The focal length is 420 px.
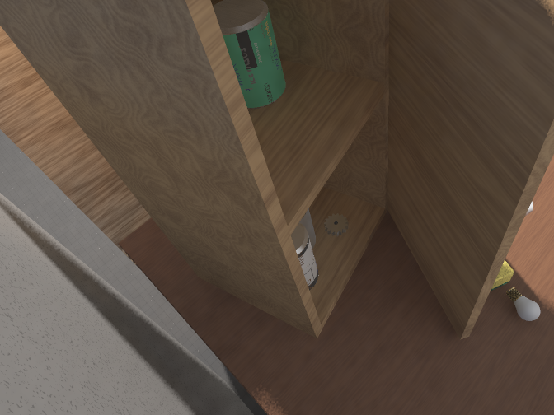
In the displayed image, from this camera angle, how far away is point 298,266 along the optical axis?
18.63 inches

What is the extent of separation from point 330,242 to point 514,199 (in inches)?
15.74

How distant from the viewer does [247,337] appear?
2.162 feet

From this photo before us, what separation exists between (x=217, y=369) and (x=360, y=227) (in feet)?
3.38

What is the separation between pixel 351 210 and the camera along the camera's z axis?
2.421ft

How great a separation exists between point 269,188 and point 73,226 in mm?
1969

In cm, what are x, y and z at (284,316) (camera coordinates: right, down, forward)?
(1.2, 16.5, 63.3)

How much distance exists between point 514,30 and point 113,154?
0.40m

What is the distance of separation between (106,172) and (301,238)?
49.9 cm

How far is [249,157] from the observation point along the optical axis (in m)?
0.32

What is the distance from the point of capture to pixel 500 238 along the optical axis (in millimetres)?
372

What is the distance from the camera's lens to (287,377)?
609 millimetres

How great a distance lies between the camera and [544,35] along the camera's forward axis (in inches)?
9.37

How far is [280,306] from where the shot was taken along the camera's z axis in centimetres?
60.1

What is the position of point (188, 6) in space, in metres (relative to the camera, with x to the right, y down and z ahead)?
(-0.046, -0.106, 0.226)

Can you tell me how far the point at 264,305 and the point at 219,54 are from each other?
458 mm

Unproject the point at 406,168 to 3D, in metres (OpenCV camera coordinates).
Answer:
(0.178, -0.054, 0.562)

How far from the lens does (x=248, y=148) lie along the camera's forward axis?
315 mm
